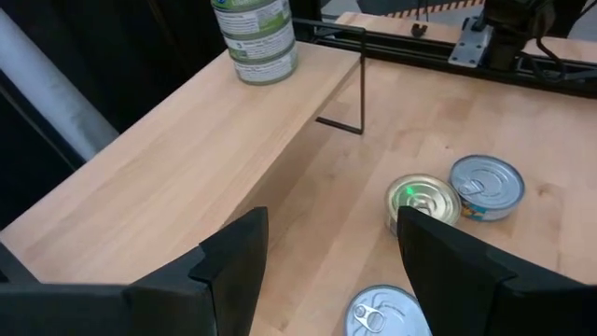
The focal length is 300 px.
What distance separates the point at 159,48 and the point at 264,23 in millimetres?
1247

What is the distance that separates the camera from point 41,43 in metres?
0.870

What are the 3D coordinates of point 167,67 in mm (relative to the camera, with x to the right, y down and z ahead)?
(-624, -484, 1405)

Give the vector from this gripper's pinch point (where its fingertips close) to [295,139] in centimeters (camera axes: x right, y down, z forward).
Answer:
(-1.6, -5.2, 21.1)

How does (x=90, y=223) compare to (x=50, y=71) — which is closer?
(x=90, y=223)

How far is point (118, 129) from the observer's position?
3.754 ft

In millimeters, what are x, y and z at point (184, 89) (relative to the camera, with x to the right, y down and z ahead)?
(-157, -110, 405)

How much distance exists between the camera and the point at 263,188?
0.467 metres

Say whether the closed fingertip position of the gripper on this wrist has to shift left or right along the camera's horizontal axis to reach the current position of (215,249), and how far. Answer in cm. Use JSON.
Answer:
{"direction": "left", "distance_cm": 3.1}

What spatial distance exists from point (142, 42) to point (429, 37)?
3.718 ft

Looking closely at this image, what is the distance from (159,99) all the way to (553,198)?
140.2 cm

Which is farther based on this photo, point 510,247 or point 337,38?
point 337,38

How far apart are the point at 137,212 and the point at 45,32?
0.950m

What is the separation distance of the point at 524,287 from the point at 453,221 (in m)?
0.328

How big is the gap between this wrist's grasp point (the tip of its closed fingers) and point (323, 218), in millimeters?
314

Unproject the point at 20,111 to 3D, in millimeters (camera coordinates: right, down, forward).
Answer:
(-896, -191, 957)

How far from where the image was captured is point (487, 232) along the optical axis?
374 millimetres

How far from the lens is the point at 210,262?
0.065m

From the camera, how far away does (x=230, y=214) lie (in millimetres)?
266

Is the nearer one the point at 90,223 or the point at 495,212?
the point at 90,223

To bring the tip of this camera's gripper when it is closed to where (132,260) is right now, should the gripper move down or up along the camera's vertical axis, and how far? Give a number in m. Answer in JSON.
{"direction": "down", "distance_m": 0.056}

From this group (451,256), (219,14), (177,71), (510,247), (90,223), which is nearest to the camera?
(451,256)

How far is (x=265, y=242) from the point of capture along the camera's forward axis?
102mm

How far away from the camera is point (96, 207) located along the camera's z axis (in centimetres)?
29.2

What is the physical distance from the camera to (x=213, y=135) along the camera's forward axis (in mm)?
336

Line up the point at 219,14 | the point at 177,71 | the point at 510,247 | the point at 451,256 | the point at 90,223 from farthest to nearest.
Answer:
the point at 177,71, the point at 510,247, the point at 219,14, the point at 90,223, the point at 451,256

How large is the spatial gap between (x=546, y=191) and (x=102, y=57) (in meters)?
1.291
